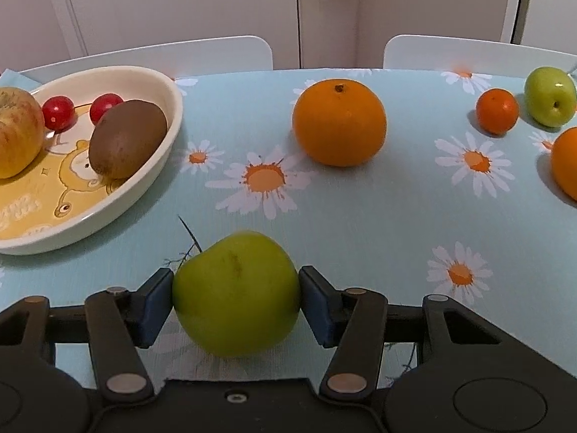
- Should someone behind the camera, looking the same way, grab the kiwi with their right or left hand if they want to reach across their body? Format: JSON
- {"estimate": "right"}
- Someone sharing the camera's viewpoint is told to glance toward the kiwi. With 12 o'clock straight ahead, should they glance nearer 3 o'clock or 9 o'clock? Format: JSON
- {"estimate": "9 o'clock"}
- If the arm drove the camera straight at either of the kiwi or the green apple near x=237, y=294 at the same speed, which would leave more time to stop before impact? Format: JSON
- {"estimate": "the kiwi"}
